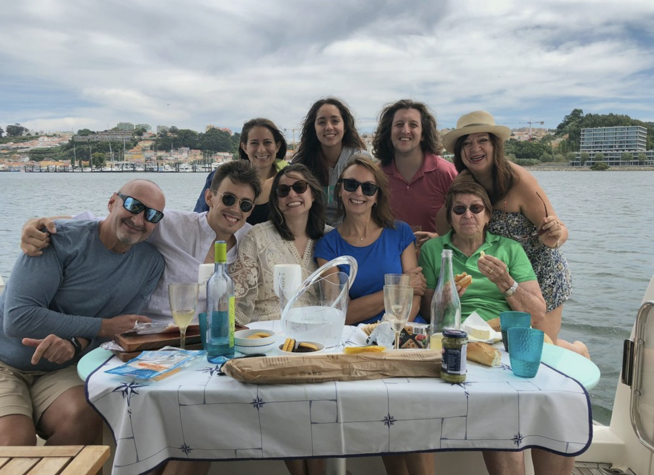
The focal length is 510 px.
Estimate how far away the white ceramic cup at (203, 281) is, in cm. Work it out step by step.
Endpoints: (206, 263), (203, 298)
Actual span ≈ 13.0 cm
Span in pixels = √((206 - 203)² + (298 - 263)²) = 35 px
Distance = focal length × actual span / span in pixels = 510 × 13.0 / 35 = 189.4 cm
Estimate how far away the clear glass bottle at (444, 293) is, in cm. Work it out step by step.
Endpoints: (446, 249), (440, 350)
Actual span ≈ 33.2 cm
Span in pixels = √((446 - 440)² + (350 - 249)²) = 101 px
Distance = focal length × actual span / span in pixels = 510 × 33.2 / 101 = 167.6 cm
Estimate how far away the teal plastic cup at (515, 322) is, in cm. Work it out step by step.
Endpoints: (507, 311), (507, 351)
Actual span ≈ 13.2 cm
Span in pixels = 351 - 311 = 40 px
Distance = focal length × actual span / span in pixels = 510 × 13.2 / 40 = 168.3 cm
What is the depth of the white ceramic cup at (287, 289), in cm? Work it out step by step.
Endpoints: (281, 264), (281, 311)
Actual span ≈ 17.0 cm
Span in pixels = 311 - 264 = 47 px
Distance = focal length × actual span / span in pixels = 510 × 17.0 / 47 = 184.5 cm
